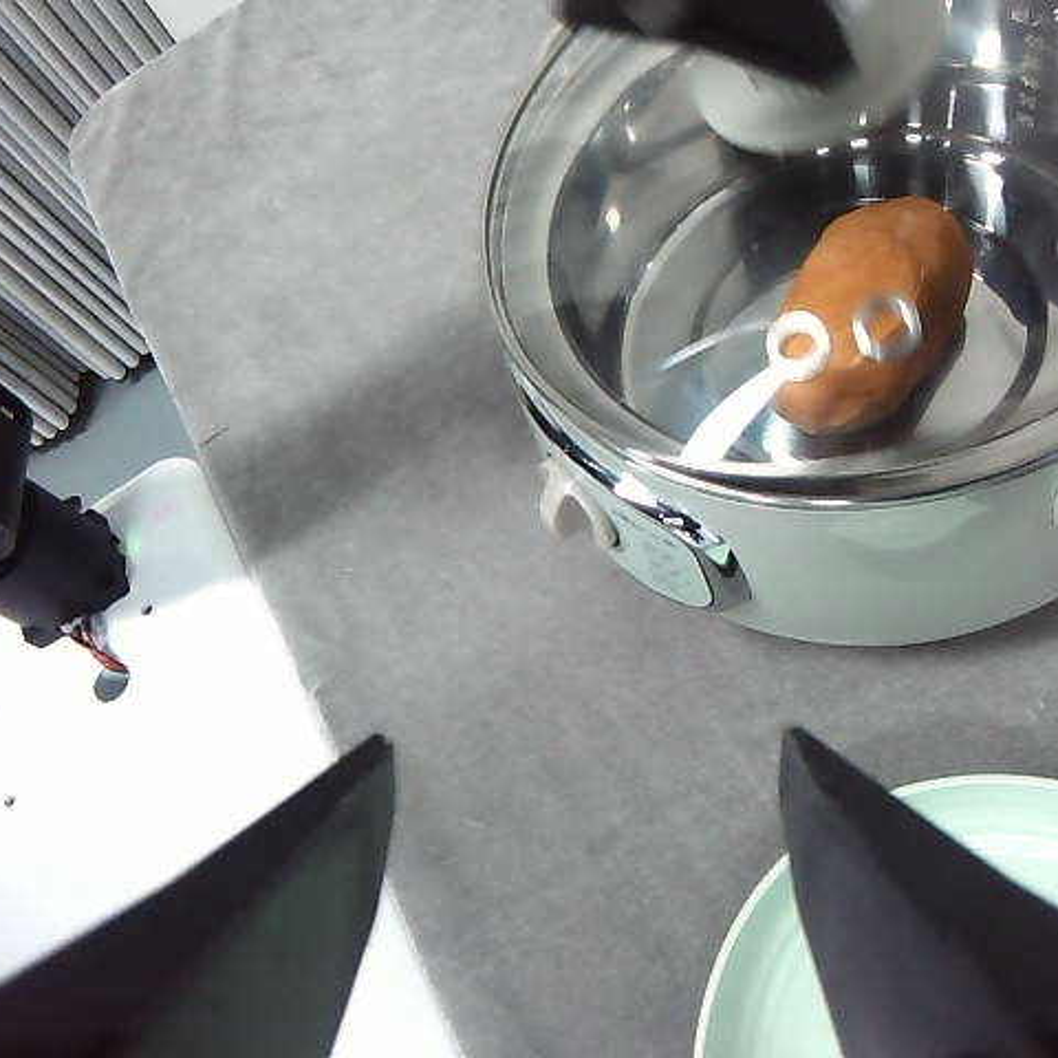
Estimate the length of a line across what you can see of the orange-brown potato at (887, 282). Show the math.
Physical size ~ 9.0 cm
Edges: (812, 434), (929, 199)
Size in the image = sqrt((929 - 812)**2 + (434 - 199)**2) = 263 px
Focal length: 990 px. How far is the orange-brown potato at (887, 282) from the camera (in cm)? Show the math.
Depth = focal length * physical size / size in the image = 990 * 9.0 / 263 = 33.9 cm
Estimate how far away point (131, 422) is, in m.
1.630
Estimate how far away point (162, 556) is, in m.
0.508
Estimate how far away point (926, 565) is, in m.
0.297
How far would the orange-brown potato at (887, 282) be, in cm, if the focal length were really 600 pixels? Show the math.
Depth = focal length * physical size / size in the image = 600 * 9.0 / 263 = 20.5 cm
